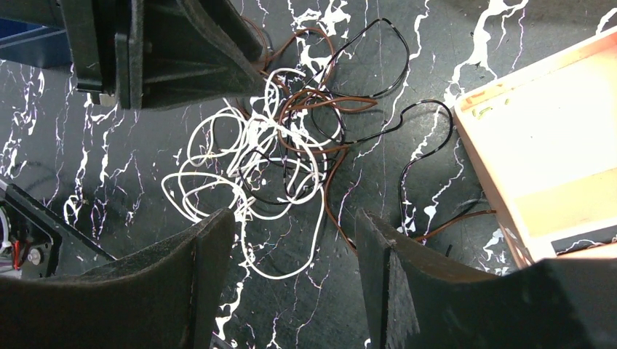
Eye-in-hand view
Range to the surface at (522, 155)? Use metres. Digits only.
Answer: 0.176
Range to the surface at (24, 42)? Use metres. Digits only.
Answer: 0.280
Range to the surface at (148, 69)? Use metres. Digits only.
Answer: 0.154
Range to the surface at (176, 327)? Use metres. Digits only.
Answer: 0.084
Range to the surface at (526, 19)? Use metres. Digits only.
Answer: 0.175
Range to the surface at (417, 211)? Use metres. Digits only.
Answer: 0.203
